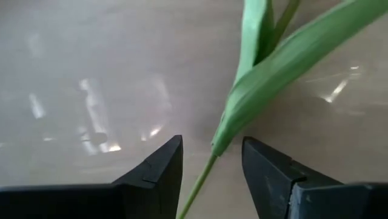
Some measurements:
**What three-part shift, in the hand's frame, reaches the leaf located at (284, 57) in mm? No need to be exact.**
24 mm right; 47 mm up; 15 mm back

